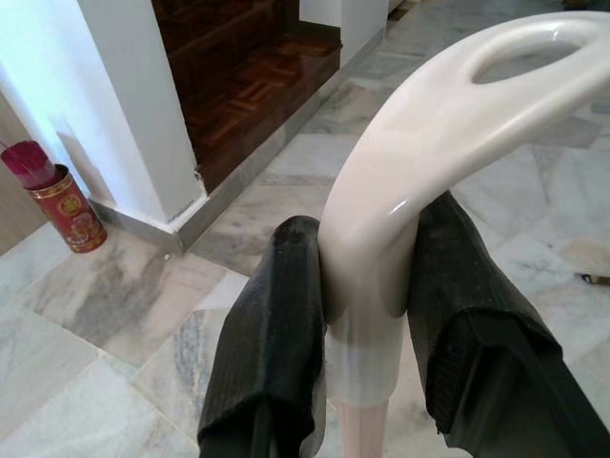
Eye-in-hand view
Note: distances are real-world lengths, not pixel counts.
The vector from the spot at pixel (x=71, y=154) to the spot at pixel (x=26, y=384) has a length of 0.534 m.
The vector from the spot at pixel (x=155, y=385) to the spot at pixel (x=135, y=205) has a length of 0.437 m.
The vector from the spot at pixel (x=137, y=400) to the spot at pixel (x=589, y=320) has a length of 0.989 m.
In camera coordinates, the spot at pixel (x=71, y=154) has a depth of 0.957 m.
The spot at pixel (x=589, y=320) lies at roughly 0.861 m from the camera.
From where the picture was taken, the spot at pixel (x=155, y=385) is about 0.788 m away.
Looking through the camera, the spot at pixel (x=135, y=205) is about 0.966 m away.
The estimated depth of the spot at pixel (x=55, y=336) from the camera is 0.865 m.
